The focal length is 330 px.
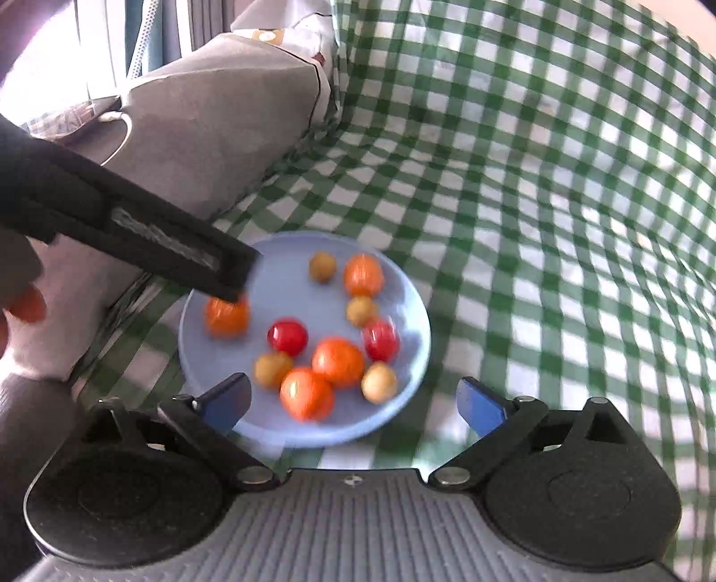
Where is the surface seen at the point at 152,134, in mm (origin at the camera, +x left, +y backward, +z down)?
(201, -250, -163)

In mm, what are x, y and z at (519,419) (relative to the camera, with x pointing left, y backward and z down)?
(-42, -76, 31)

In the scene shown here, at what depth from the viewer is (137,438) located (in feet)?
0.203

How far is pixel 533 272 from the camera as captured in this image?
347 mm

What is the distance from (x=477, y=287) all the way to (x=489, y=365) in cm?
8.9

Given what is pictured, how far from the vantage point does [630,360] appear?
279 millimetres

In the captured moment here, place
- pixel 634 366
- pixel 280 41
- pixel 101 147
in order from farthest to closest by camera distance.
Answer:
pixel 280 41 > pixel 634 366 > pixel 101 147

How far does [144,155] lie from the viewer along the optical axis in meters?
0.246

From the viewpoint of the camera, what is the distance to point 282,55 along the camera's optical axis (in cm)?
38.4

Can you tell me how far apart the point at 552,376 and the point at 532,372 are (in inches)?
0.89

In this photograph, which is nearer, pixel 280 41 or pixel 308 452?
pixel 308 452

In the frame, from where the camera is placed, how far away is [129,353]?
237 millimetres

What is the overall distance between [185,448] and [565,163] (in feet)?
1.936

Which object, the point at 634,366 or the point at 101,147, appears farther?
the point at 634,366

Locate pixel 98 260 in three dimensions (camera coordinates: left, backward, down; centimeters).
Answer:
(22.1, -21.9, -3.5)

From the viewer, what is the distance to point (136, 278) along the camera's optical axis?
27.9cm

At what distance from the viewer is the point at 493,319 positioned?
0.997ft

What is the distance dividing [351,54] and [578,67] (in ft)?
1.220

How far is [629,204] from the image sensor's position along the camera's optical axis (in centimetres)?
42.2

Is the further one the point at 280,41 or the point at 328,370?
the point at 280,41

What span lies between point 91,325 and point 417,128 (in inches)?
20.36

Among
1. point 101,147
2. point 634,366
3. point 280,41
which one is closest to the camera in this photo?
point 101,147

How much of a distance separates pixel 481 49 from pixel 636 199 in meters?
0.367
